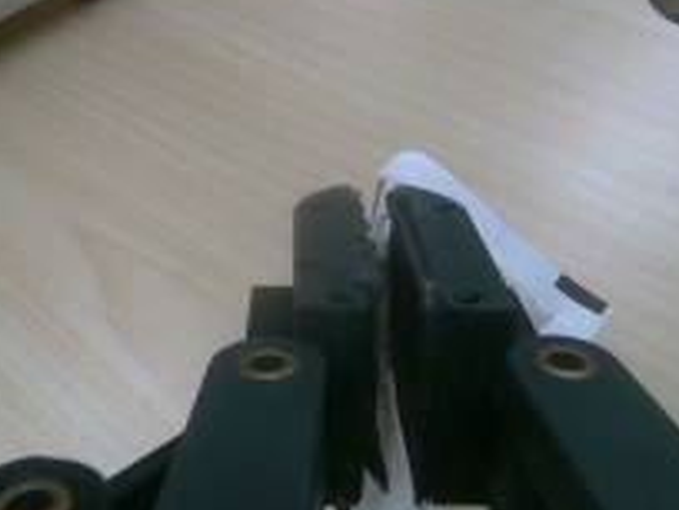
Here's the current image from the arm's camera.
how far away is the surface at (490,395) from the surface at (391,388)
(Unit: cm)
approx 2 centimetres

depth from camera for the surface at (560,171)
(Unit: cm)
The camera is 23 centimetres from the surface at (560,171).

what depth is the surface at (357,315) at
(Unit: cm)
The surface at (357,315) sits about 8 centimetres away.

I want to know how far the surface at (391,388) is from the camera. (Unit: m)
It's roughly 0.10 metres from the lens.

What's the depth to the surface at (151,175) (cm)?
Roughly 22 centimetres.

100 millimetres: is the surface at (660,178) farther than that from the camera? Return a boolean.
True

